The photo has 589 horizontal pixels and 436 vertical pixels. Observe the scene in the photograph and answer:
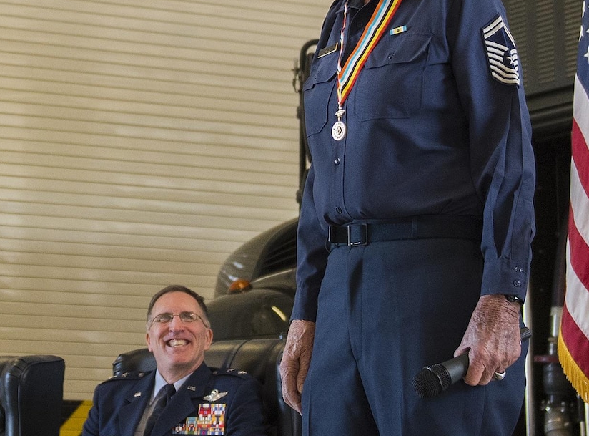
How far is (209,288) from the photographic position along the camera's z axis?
965 centimetres

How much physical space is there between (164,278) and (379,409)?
6.75m

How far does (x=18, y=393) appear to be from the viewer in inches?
206

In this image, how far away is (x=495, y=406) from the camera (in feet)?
9.24

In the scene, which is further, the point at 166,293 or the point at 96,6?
the point at 96,6

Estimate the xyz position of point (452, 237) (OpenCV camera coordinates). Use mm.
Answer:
(290, 35, 2870)

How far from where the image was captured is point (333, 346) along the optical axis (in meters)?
2.95

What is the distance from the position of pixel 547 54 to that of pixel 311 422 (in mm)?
2832

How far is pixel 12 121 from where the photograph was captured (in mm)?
9301

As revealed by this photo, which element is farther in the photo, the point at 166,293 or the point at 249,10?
the point at 249,10

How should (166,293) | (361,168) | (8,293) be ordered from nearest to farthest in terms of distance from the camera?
(361,168), (166,293), (8,293)

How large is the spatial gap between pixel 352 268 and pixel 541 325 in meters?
3.21

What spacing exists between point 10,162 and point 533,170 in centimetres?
684

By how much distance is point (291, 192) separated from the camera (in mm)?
10028

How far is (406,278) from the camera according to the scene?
2847 mm

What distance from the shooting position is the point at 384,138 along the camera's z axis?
2918mm

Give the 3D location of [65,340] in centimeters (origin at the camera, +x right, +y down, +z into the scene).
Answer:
(-135, 72, 924)

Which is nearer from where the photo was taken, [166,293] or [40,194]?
[166,293]

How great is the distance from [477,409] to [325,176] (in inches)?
21.6

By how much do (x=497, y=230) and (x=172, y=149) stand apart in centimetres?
699

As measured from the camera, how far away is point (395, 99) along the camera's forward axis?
293 cm

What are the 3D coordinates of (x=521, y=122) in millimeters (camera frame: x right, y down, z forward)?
(415, -173, 2875)

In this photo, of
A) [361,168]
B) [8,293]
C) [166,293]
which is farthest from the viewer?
[8,293]
